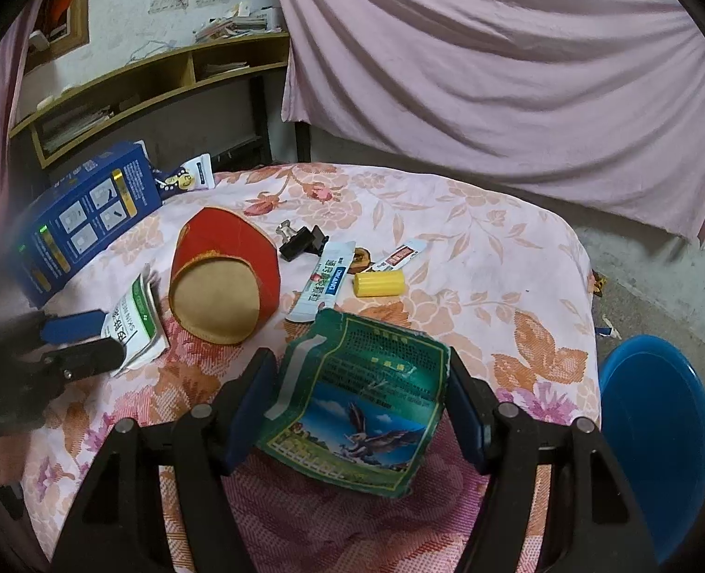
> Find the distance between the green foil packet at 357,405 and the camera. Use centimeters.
9.6 centimeters.
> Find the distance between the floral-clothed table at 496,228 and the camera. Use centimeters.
22.2 centimeters.
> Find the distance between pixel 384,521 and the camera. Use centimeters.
8.5 centimeters.
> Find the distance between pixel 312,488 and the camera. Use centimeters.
9.4 centimeters.
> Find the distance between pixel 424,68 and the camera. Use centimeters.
72.3 centimeters.
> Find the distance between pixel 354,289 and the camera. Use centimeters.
17.6 centimeters.
